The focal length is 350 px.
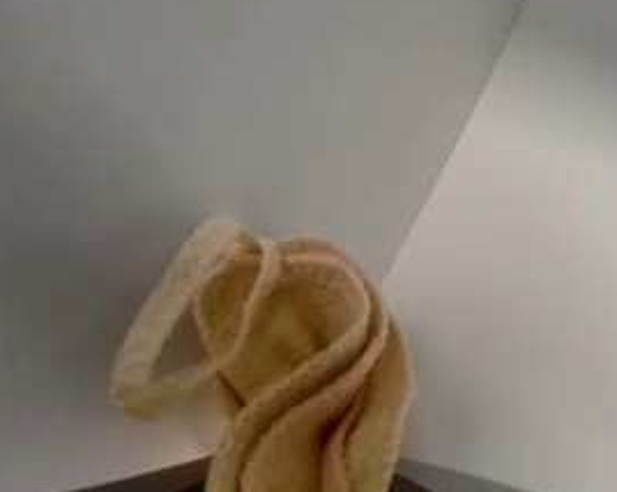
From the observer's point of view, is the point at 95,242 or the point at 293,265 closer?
the point at 95,242

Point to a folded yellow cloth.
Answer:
[298,398]

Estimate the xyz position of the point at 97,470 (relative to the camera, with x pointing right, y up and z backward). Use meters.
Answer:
(-0.067, -0.070, -0.086)

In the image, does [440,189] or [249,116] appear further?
[440,189]

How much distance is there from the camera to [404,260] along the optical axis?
148 mm

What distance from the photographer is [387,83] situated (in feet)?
0.316

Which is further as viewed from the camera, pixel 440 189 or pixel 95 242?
pixel 440 189

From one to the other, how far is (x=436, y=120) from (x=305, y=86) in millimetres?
65

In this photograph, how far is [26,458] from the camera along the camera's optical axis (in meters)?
0.066

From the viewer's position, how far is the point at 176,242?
91 millimetres

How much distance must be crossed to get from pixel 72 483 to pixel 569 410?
0.169 meters

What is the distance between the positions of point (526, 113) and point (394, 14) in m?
0.073

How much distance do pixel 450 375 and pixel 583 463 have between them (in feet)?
0.200

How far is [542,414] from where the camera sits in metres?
0.104

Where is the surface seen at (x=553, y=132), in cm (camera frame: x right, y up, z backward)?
(9.2, 4.5, -11.5)

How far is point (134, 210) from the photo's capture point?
0.212ft

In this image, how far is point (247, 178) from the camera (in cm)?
8.0

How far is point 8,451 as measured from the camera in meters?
0.062
